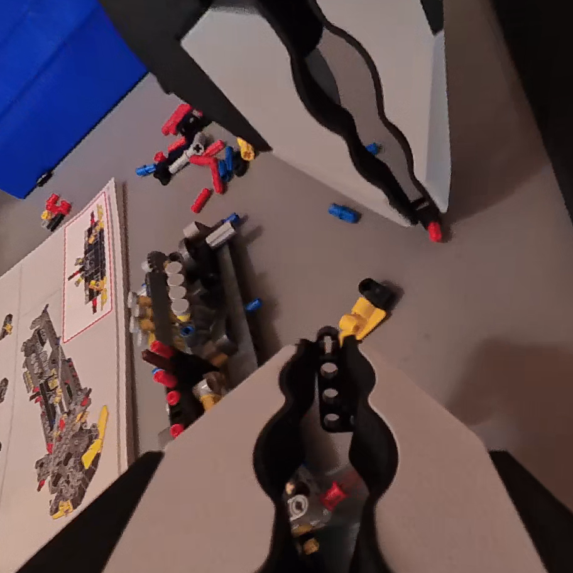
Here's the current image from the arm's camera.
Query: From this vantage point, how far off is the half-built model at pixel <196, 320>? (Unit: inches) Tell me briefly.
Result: 9.9 in or so.
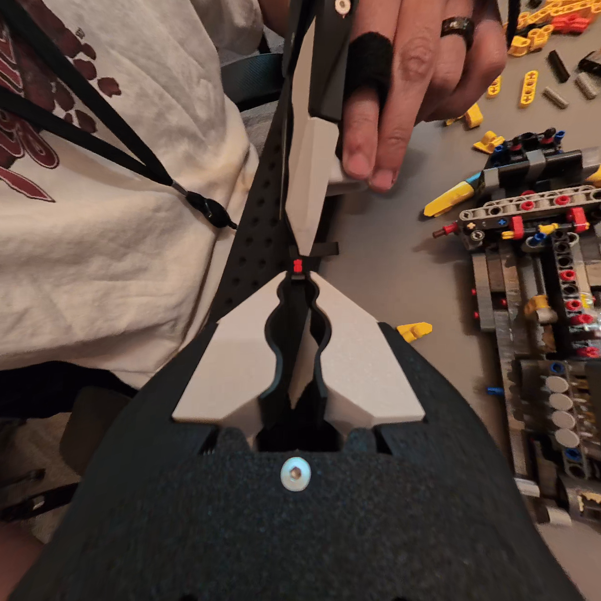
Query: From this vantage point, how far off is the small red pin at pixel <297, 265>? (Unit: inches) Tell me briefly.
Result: 5.7 in or so.
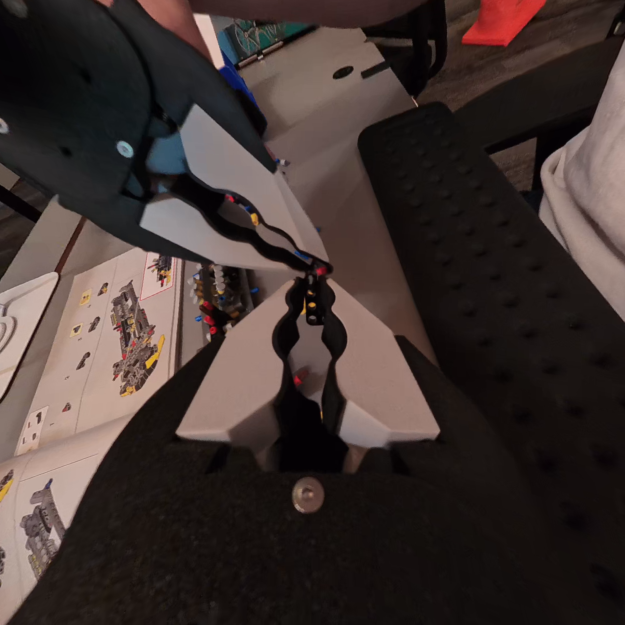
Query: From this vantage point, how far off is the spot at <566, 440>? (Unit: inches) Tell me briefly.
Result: 5.1 in or so.
